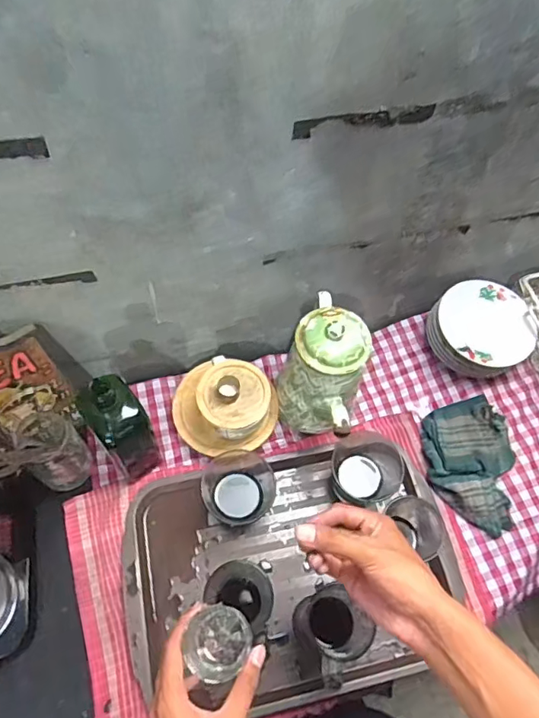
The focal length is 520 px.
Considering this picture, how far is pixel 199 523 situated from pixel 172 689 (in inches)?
12.88

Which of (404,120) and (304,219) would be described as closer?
(404,120)

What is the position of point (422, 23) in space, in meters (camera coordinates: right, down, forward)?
(0.126, -0.277, 0.430)

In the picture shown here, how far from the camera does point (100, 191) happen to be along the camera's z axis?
50.2 centimetres

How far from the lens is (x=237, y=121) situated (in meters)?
0.472

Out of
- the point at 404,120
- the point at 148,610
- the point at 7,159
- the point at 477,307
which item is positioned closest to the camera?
the point at 7,159

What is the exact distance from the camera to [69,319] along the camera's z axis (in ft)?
2.204

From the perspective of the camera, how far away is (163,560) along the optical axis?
0.711 metres

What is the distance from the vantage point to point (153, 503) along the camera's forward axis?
73.4 cm

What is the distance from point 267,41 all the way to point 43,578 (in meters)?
0.679

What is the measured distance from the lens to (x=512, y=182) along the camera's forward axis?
0.644 metres

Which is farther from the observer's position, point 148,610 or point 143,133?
point 148,610

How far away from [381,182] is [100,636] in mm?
658

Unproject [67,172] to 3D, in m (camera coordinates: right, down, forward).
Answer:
(-0.185, -0.171, 0.474)

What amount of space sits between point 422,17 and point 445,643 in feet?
1.630

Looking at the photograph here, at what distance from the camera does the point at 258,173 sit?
21.01 inches

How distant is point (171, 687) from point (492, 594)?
1.595ft

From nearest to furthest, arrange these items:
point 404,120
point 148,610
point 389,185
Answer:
point 404,120 → point 389,185 → point 148,610

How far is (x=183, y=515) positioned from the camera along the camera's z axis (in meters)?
0.739

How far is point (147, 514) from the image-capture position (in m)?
0.727

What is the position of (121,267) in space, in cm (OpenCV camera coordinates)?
(-17.2, -10.7, 60.5)

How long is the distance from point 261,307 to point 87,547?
0.420 m

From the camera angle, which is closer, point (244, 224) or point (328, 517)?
point (328, 517)
